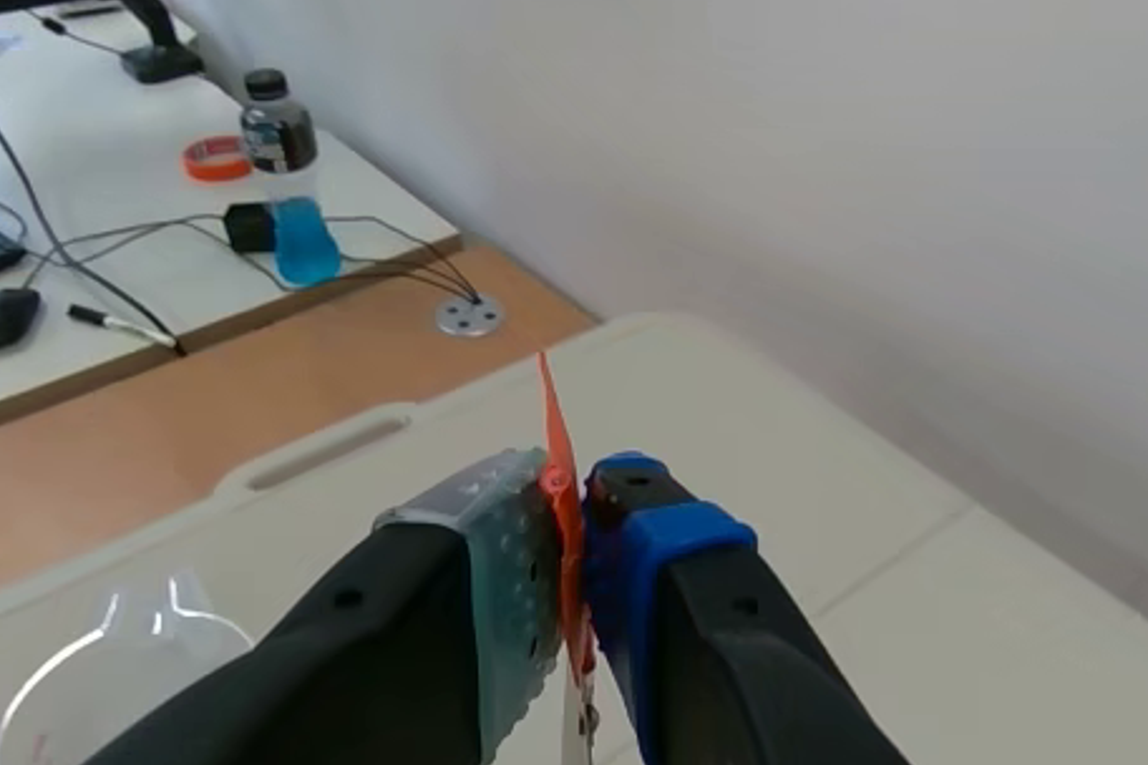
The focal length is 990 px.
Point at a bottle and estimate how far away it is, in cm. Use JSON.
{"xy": [280, 132], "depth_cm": 96.1}
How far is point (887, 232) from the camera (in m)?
0.716
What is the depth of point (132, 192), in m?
1.204
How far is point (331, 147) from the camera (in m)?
1.314
